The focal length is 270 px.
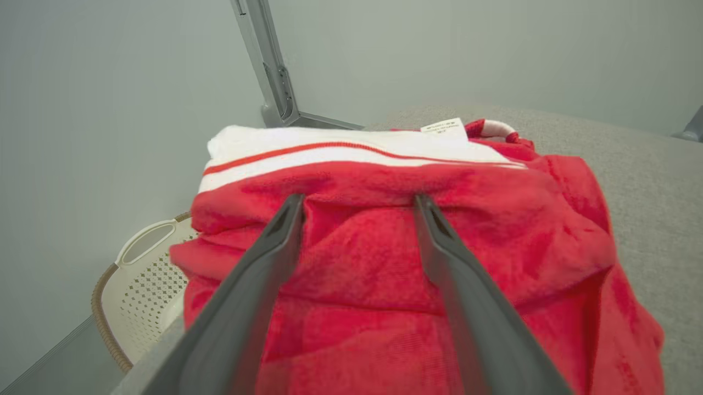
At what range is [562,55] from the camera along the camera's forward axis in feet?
1.543

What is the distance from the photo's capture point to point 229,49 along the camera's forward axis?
0.528 metres

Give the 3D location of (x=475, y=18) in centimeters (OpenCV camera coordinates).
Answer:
(23.6, -32.1, 50.1)

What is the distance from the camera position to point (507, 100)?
1.858 ft

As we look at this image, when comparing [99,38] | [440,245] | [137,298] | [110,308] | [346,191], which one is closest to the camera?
[440,245]

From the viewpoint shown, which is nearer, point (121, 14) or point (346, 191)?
point (346, 191)

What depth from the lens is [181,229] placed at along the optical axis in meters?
0.534

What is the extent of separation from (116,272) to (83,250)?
65mm

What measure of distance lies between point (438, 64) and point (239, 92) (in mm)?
437

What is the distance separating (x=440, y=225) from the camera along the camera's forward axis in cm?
8.7

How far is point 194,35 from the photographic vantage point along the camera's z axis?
0.467 meters

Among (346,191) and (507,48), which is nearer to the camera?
(346,191)

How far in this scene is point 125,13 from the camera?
0.374m

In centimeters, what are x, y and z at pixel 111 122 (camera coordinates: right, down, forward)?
(-37.5, -10.1, 40.2)

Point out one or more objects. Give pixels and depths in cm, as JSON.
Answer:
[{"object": "white perforated basket", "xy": [143, 274], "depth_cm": 49.4}]

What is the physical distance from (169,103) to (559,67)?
0.713 m

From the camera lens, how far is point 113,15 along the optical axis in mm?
364

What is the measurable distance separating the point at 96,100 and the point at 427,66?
60.6cm
